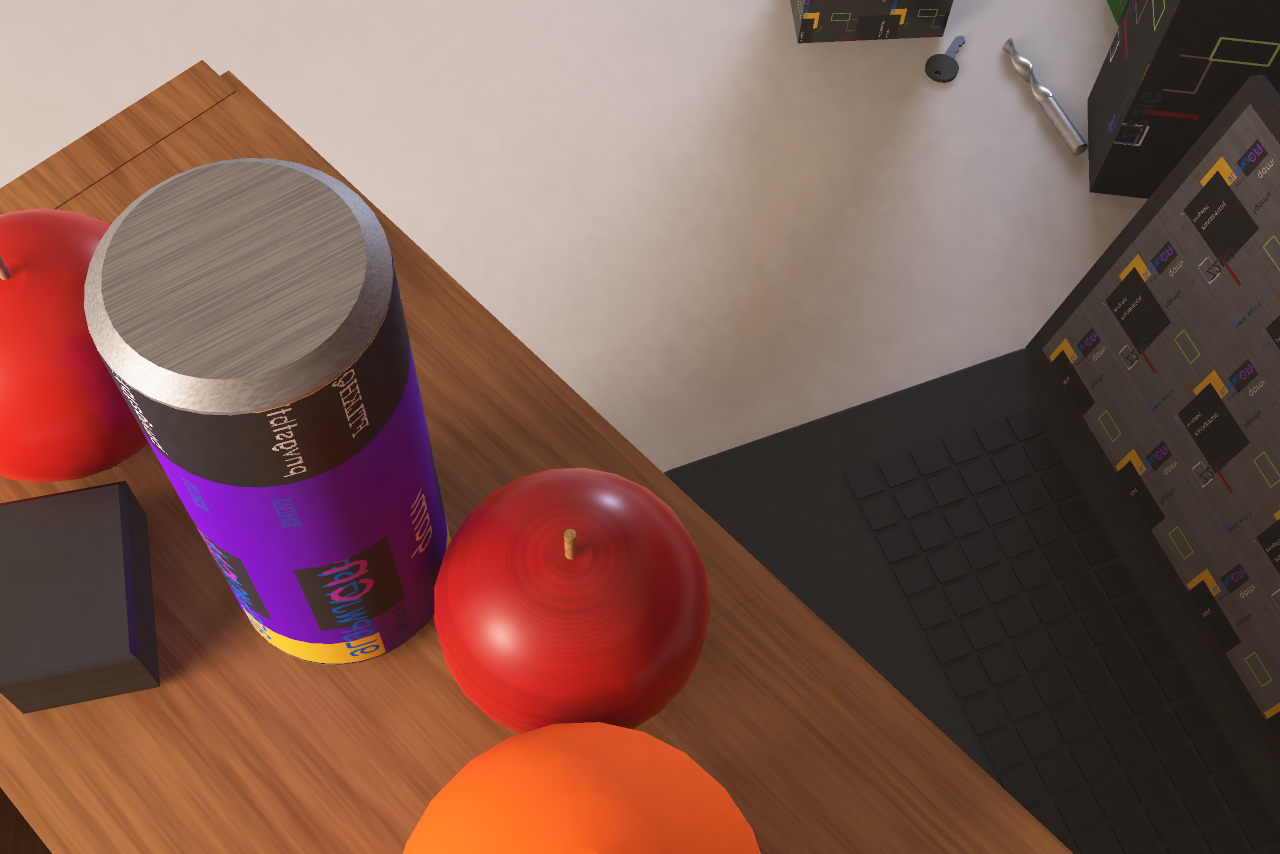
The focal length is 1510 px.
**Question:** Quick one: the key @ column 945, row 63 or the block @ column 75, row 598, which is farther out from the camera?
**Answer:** The farther one is the key.

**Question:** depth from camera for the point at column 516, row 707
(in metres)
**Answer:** Roughly 0.321 m from the viewpoint.

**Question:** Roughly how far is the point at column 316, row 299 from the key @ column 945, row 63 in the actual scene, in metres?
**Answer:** Around 0.743 m, point to point.

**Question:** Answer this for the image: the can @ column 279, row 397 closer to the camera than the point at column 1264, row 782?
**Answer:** yes

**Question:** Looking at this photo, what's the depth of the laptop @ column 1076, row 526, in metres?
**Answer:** Looks like 0.770 m.

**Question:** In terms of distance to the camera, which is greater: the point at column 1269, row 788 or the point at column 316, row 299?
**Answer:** The point at column 1269, row 788 is further.

